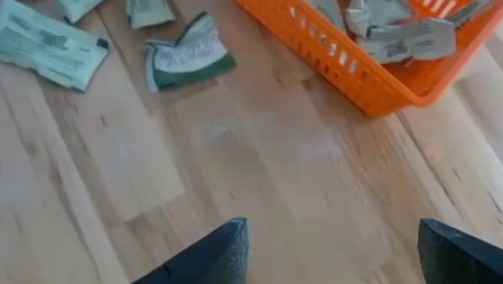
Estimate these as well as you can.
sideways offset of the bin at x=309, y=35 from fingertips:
left 0.007 metres
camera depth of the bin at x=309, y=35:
0.190 metres
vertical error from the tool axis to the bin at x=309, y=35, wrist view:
up 0.054 metres
